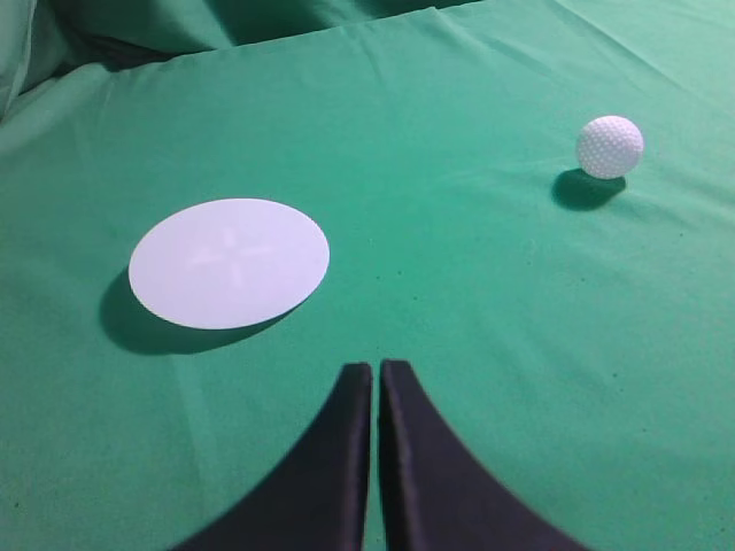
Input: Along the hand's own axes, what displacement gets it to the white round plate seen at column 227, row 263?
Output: Left by 3.5 inches, down by 2.1 inches and forward by 8.4 inches.
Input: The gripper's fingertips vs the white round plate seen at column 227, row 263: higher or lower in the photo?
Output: Lower.
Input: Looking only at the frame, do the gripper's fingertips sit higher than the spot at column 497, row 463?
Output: Yes.
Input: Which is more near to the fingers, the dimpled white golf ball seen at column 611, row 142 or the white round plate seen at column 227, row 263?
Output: The white round plate.
